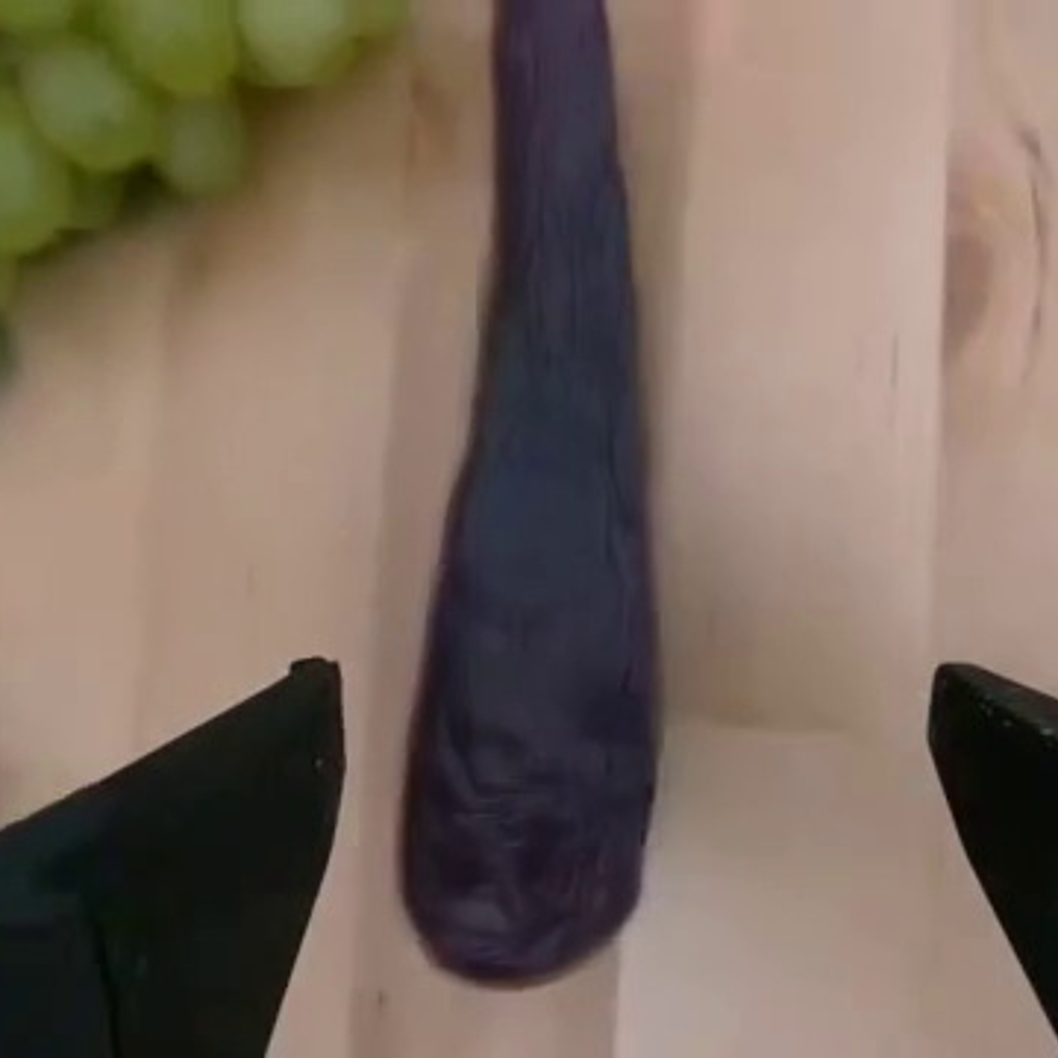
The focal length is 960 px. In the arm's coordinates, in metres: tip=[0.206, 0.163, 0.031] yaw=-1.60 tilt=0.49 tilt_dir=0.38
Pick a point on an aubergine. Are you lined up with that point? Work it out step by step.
Aubergine: at (545, 589)
Spot straight below the gripper: (670, 687)
Error right in the picture ≈ -0.016 m
Error up in the picture ≈ 0.013 m
Picture right, in the arm's axes = (cos(yaw), sin(yaw)) = (cos(-1.60), sin(-1.60)) = (-0.029, -1.000)
Picture up, in the arm's axes = (-sin(yaw), cos(yaw)) = (1.000, -0.029)
Move = error right × picture right + error up × picture up = -0.016 × (-0.029, -1.000) + 0.013 × (1.000, -0.029) = (0.013, 0.016) m
New position = tip + move = (0.206, 0.163) + (0.013, 0.016) = (0.219, 0.179) m
Length of the move = √(0.013² + 0.016²) = 0.021 m
Lined up (within 0.02 m)? 0.021 ≥ 0.02, so no
